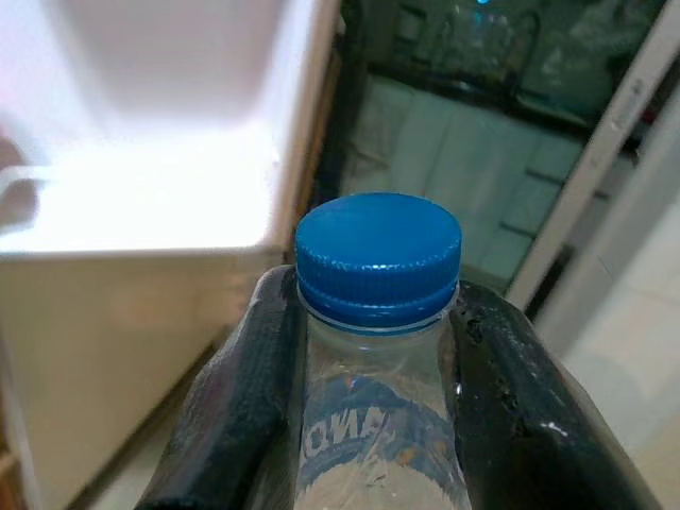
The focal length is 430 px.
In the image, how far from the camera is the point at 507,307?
7.3 centimetres

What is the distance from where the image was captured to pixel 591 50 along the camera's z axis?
2.738 feet

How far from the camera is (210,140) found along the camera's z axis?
1.069ft

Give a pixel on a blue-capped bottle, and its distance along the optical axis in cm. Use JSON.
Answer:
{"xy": [377, 319], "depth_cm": 6.9}

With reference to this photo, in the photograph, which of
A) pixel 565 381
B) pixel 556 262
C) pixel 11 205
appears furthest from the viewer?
pixel 556 262

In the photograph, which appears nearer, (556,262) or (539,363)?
(539,363)

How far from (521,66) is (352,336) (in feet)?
3.383

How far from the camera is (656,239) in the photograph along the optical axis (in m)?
0.651

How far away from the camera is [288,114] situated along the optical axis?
0.295 meters

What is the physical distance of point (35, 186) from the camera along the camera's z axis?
28.9 cm

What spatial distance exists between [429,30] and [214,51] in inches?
33.80

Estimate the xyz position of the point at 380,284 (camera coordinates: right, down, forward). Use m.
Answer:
(0.006, 0.005, 0.066)

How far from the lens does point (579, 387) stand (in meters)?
0.062

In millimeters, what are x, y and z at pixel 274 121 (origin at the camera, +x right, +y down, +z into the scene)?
(-47, -91, 305)

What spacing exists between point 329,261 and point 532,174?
104.1 cm

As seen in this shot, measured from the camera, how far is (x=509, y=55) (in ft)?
3.086

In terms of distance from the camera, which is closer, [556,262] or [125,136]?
[125,136]

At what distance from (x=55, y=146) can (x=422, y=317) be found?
0.311 m
